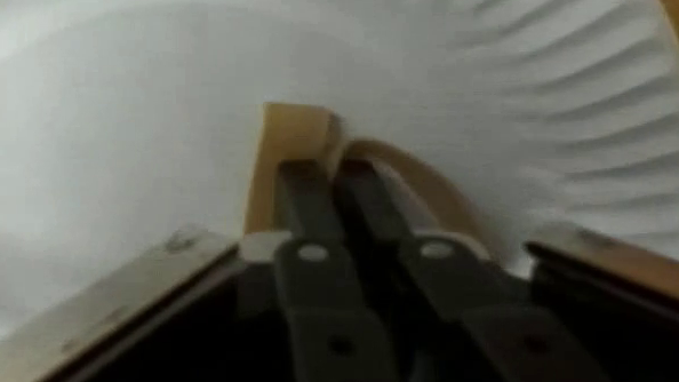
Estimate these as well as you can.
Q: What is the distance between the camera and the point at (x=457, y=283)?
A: 0.126 m
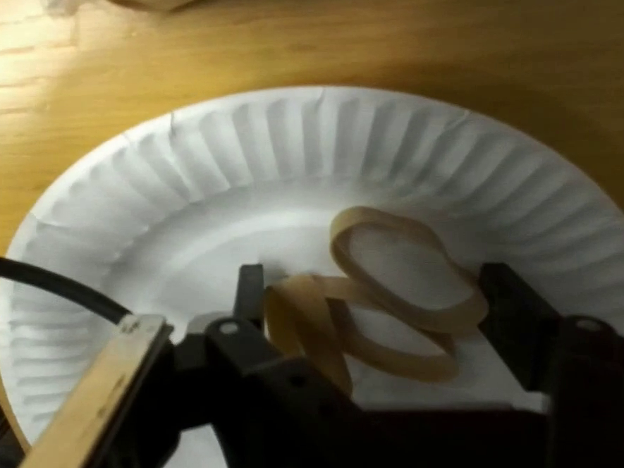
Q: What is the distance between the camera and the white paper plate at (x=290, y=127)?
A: 0.132 m
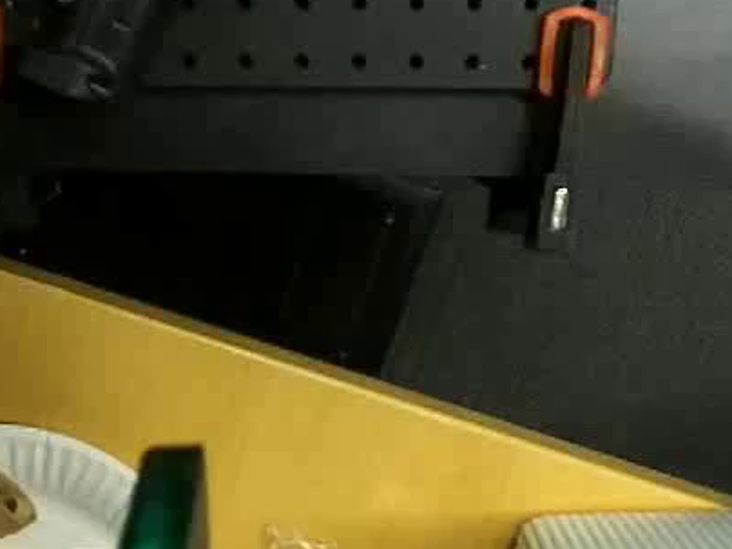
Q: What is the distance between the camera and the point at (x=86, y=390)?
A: 0.633 m
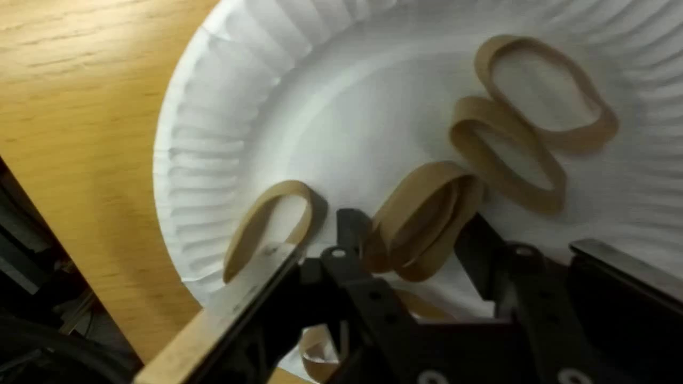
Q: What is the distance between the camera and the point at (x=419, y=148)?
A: 0.148 m
